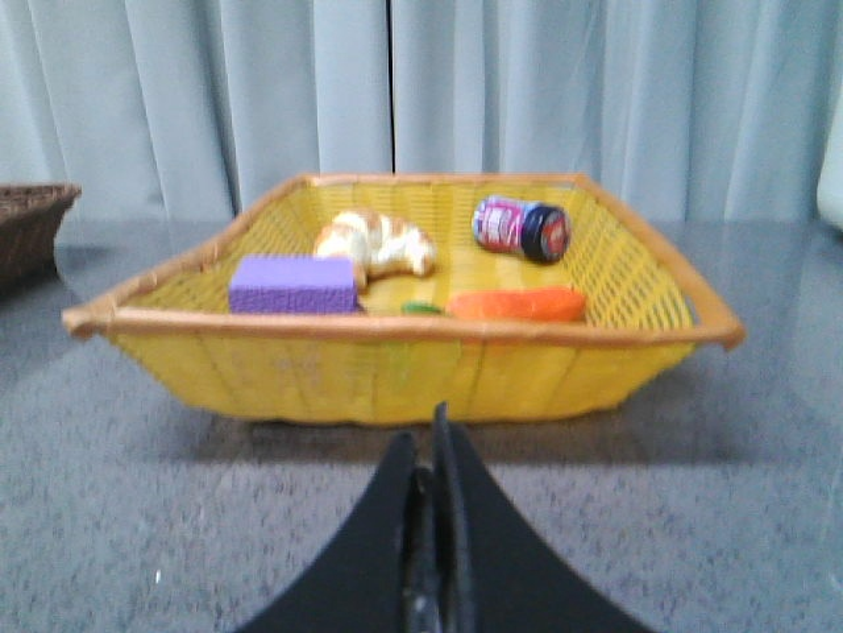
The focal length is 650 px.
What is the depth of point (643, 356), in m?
0.278
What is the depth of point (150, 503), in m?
0.283
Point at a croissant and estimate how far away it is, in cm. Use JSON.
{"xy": [376, 243], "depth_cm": 52.6}
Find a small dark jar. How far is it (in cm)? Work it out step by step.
Location: (520, 227)
Opposite edges: (473, 217), (568, 239)
Size in the image = √((568 − 473)² + (239 − 217)²) = 98 px
Real size ≈ 8.8 cm
Depth = focal length × real size / size in the image = 650 × 8.8 / 98 = 58.4 cm
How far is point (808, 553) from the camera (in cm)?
24.5
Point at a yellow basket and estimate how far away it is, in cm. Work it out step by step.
Location: (395, 363)
Opposite edges: (91, 302), (719, 298)
Size in the image = √((719 − 91)² + (302 − 298)²) = 628 px
Real size ≈ 29.1 cm
Depth = focal length × real size / size in the image = 650 × 29.1 / 628 = 30.1 cm
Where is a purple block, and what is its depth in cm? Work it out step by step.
Location: (293, 282)
Opposite edges: (229, 283), (357, 285)
Size in the image = √((357 − 229)² + (285 − 283)²) = 128 px
Real size ≈ 6.2 cm
Depth = focal length × real size / size in the image = 650 × 6.2 / 128 = 31.5 cm
